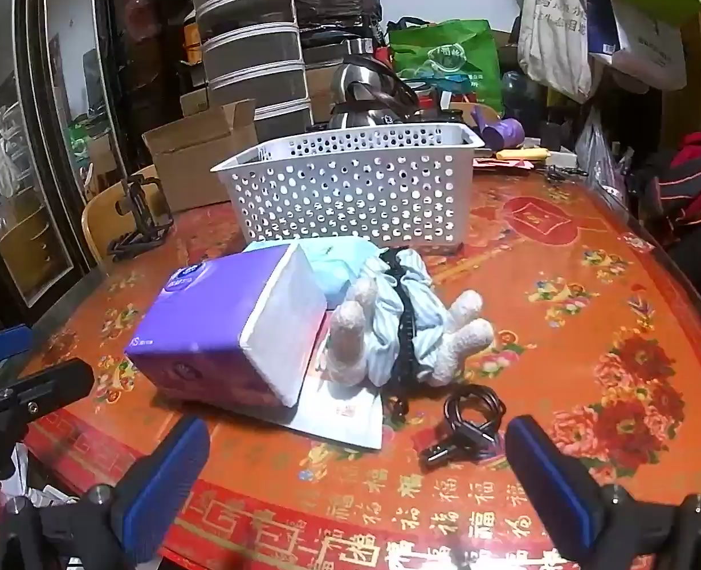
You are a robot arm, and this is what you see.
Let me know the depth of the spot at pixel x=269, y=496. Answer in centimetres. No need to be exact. 18 cm
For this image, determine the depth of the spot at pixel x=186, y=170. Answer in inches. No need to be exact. 25 in
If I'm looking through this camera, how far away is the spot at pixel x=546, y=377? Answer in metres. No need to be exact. 0.22 m
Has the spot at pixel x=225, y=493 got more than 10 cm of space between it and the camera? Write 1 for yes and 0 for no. 1
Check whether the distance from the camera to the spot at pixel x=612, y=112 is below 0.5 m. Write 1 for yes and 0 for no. 0
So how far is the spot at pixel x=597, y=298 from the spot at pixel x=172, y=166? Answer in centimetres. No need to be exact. 76 cm
